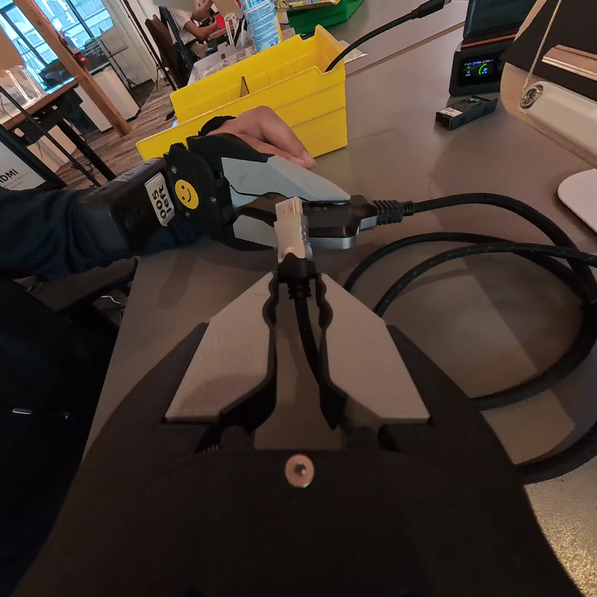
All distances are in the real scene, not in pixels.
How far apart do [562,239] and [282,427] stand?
0.793 ft

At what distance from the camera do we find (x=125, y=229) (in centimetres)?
17.7

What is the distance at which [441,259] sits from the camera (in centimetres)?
19.5

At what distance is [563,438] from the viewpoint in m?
0.13

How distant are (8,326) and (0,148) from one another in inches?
18.55

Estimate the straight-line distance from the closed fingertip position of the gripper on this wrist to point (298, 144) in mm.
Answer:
137

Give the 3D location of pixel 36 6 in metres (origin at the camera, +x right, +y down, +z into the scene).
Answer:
(-3.314, -3.692, 3.172)

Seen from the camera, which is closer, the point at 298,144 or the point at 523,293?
the point at 523,293

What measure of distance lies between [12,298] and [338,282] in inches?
15.33

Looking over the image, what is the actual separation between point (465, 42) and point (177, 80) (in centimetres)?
426.0

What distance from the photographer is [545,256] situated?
7.07 inches

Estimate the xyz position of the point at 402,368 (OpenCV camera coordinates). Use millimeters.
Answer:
(32, 22, 77)

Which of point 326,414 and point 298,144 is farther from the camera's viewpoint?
point 298,144

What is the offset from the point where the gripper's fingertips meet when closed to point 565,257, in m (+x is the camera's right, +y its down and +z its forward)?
(0.174, -0.012, 0.010)

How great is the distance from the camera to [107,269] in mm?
489

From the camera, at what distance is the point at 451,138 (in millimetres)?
304

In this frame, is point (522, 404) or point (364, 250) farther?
point (364, 250)

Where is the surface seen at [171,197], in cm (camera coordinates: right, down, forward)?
(-12.0, -9.5, 23.6)

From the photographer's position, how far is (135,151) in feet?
11.51

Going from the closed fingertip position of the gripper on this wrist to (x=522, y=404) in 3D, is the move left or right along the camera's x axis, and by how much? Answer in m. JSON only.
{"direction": "right", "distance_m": 0.129}

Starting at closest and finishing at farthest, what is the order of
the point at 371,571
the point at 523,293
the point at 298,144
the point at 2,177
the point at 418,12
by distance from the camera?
the point at 371,571 < the point at 523,293 < the point at 298,144 < the point at 418,12 < the point at 2,177

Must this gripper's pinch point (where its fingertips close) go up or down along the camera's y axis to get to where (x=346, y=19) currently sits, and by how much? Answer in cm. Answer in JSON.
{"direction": "up", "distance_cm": 88.2}

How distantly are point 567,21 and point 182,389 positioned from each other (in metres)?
0.28

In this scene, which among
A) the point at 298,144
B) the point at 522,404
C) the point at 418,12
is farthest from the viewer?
the point at 418,12

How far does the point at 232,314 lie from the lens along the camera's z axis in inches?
3.91

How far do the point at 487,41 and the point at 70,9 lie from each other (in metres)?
7.79

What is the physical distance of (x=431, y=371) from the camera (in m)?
0.08
